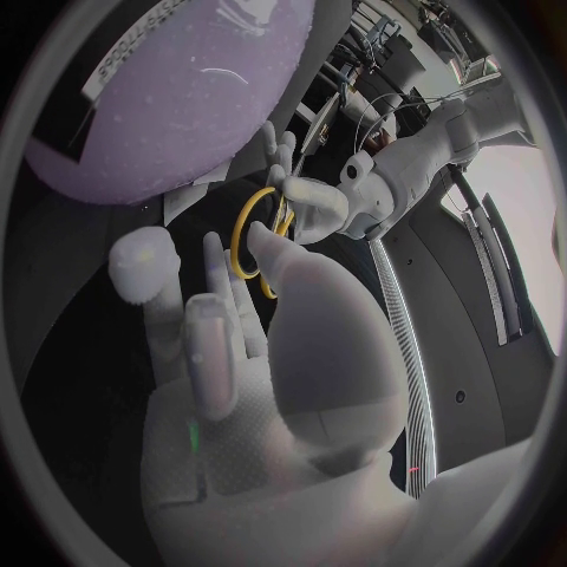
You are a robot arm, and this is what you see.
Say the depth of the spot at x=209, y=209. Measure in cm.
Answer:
81.5cm, roughly.
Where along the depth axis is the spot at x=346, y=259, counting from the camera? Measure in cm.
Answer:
Somewhere near 154.2cm.
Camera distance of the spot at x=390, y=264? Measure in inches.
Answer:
Somewhere near 72.9in.
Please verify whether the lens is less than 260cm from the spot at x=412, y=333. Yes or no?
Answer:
yes
